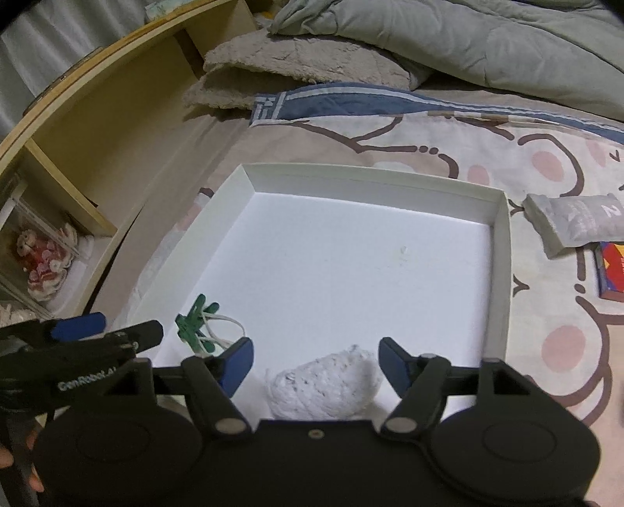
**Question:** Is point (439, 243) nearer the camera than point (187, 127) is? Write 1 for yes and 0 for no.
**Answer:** 1

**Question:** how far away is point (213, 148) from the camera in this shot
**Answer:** Approx. 52.4 centimeters

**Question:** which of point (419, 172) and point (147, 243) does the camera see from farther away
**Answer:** Point (147, 243)

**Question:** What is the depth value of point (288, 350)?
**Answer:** Approx. 25.2 centimeters

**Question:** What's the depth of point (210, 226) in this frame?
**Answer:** Approx. 33.0 centimeters

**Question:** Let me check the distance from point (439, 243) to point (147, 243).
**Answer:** Approx. 42.4 centimeters

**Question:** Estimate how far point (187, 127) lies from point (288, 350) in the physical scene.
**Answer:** Approx. 59.9 centimeters

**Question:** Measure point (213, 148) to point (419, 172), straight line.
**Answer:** Approx. 40.9 centimeters

